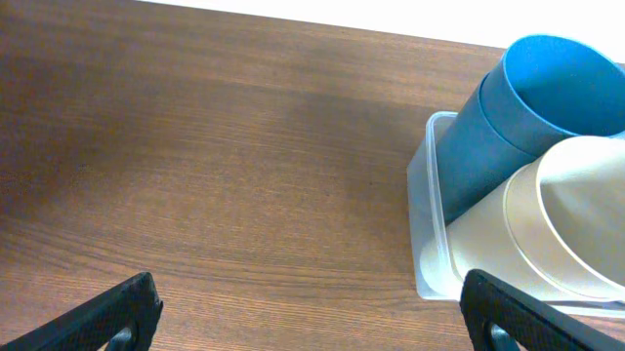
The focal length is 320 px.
Given 600 mm, is the point at 156,83 nearer the camera than that? Yes.
Estimate the camera's range to the point at 103,146. (in mm) Roughly is fine. Leave out the unit. 388
Depth to the point at 92,80, please. (in mm) Roughly is fine. Leave out the unit. 431
How much more remote from the camera is the point at 88,186 than the point at 481,125 in mm? Roughly is fine. Leave out the unit. 125
